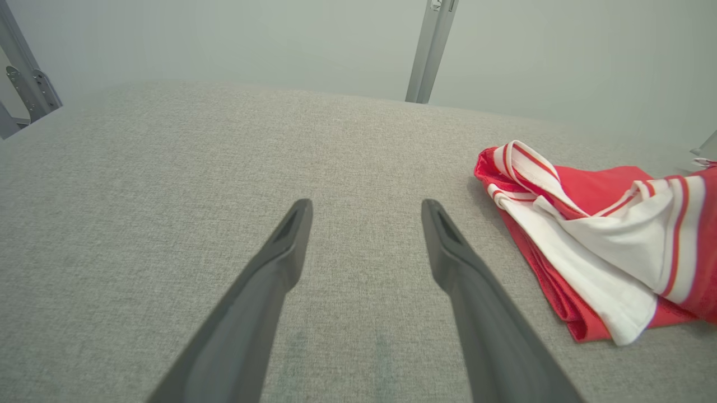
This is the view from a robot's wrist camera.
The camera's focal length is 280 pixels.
<question>Compare the depth of pixel (403, 353) and pixel (484, 122); which is closer to the camera?
A) pixel (484, 122) B) pixel (403, 353)</question>
<answer>B)</answer>
<question>How far does the camera sit from pixel (261, 100)?
A) 1920 mm B) 616 mm C) 349 mm D) 1087 mm</question>
<answer>C)</answer>
<question>Is pixel (343, 30) nearer than 1000 mm to the camera or not?
A) Yes B) No</question>
<answer>A)</answer>
<question>Pixel (502, 143) — depth?
A) 330 mm B) 155 mm C) 705 mm</question>
<answer>A)</answer>
<question>Pixel (409, 171) and pixel (540, 85): how much farther off is the second one?
A) 236 mm B) 444 mm</question>
<answer>B)</answer>
